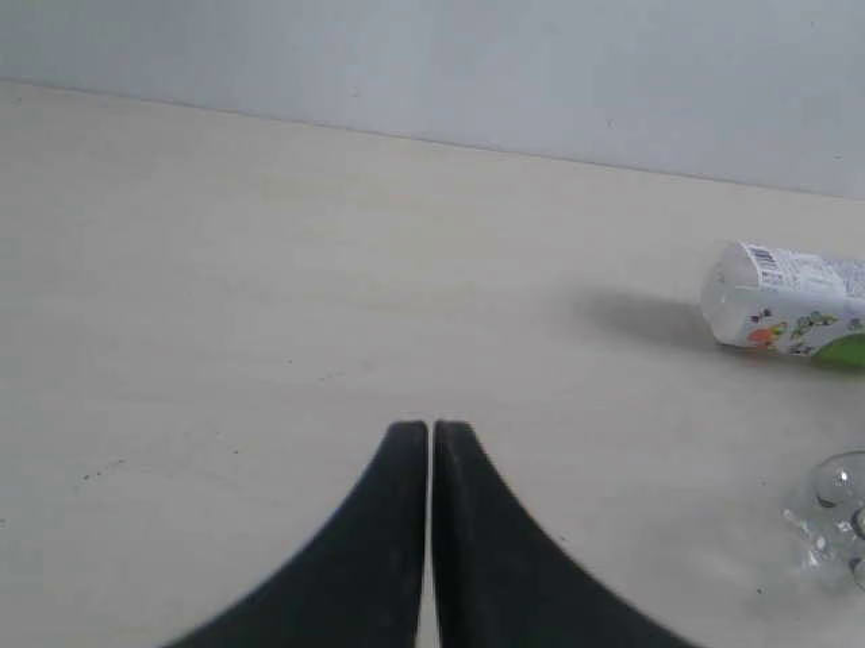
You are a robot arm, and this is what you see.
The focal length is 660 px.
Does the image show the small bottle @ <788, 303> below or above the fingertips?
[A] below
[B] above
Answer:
[B] above
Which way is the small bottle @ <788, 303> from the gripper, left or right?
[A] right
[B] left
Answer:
[A] right
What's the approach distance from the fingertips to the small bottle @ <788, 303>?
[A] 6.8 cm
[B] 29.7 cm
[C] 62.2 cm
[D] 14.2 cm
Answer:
[B] 29.7 cm
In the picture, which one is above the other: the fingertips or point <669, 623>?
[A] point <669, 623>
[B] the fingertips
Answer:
[B] the fingertips
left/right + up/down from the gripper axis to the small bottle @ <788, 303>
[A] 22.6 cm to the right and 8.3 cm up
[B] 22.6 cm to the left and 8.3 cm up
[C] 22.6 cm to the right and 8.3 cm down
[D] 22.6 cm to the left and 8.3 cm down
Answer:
[C] 22.6 cm to the right and 8.3 cm down
